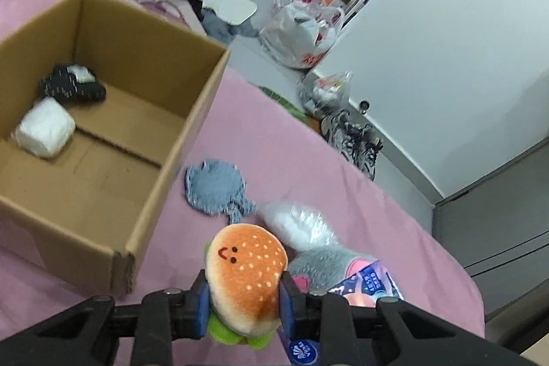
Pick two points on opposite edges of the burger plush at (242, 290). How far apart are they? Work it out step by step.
Actual size ≈ 5.2 cm
Endpoints: (237, 334), (250, 224)
Apparent size = √((250 - 237)² + (334 - 224)²) = 111 px
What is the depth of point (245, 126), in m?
0.347
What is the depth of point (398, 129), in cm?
128.9
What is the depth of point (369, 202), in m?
0.393
